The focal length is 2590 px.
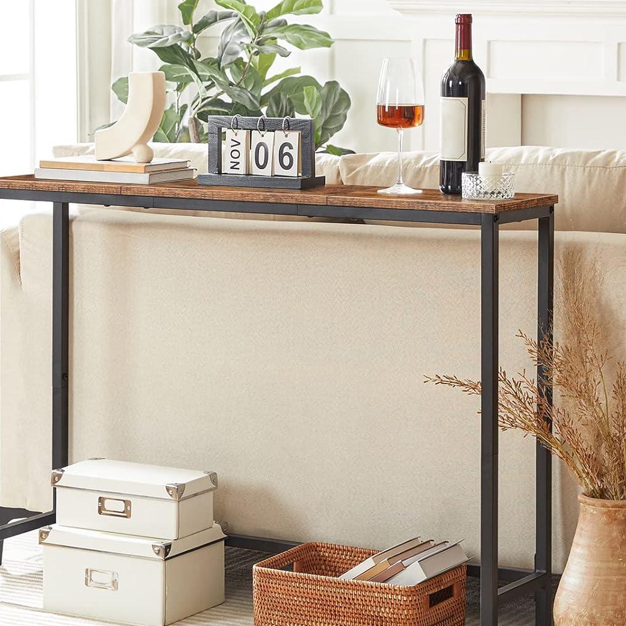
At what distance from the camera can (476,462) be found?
17.0ft

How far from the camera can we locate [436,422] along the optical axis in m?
5.24

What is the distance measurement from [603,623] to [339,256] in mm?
1005

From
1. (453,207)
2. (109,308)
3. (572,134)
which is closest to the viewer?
(453,207)

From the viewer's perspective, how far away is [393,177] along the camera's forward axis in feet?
17.6

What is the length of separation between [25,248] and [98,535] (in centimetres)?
81

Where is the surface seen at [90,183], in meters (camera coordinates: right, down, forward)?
(-0.46, -0.26, 5.31)

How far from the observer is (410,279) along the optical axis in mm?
5203

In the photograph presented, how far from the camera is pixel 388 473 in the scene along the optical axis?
5.32 m

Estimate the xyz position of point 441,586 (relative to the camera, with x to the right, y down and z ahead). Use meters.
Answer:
(0.25, 0.53, 5.02)

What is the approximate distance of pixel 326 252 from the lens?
5.32 m

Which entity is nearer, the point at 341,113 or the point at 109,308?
the point at 109,308

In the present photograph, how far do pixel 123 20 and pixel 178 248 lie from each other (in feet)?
13.9

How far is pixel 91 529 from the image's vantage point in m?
5.44

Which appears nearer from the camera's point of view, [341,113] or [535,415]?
[535,415]

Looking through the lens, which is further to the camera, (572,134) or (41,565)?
(572,134)

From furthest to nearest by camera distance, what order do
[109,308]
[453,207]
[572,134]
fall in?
1. [572,134]
2. [109,308]
3. [453,207]

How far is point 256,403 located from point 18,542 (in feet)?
3.80

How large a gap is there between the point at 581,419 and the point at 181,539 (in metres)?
0.93

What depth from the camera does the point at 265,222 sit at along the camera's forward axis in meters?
5.47

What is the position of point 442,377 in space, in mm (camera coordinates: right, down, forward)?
(257, 128, 5165)

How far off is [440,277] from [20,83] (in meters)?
4.39

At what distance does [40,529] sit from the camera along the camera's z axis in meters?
5.51
